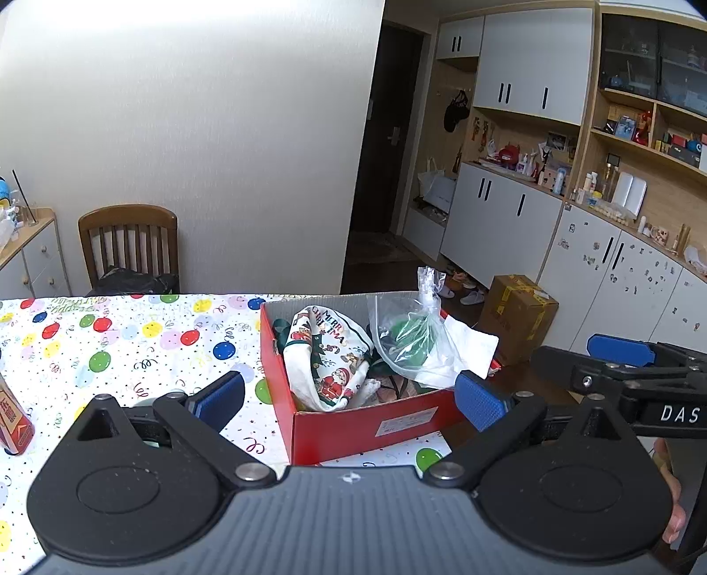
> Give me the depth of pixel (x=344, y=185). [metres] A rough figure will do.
1.3 m
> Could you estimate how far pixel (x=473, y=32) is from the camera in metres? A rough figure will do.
1.8 m
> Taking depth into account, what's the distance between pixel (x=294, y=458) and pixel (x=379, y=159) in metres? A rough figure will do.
2.9 m
